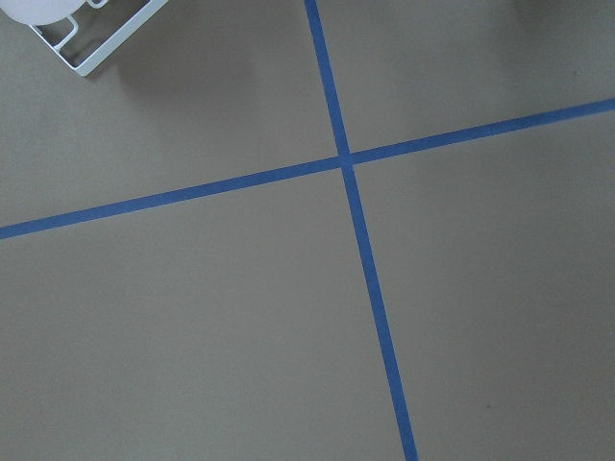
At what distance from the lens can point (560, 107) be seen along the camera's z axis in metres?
0.37

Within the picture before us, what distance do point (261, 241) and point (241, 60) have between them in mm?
156

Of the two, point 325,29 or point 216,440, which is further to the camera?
point 325,29

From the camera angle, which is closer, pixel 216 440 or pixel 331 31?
pixel 216 440

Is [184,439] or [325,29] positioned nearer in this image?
[184,439]

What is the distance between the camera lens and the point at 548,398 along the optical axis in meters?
0.35

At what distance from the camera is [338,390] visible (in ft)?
1.18

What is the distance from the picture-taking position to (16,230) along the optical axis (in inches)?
14.72

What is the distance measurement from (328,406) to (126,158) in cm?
26.4

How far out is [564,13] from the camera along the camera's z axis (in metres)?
0.38

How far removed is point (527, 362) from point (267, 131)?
282 millimetres

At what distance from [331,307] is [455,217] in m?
0.13

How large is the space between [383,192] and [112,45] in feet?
0.85

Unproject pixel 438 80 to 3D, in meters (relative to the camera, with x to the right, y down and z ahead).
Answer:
(0.110, -0.129, 0.375)

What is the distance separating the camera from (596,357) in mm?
355

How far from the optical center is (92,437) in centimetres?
36.0

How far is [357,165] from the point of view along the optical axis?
0.37 metres

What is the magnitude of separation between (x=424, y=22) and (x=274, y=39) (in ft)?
0.42

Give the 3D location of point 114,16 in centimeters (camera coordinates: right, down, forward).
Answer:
(-16.6, -18.7, 38.4)

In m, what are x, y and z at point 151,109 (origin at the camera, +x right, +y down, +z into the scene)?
(-0.133, -0.105, 0.379)

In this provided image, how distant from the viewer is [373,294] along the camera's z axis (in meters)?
0.36
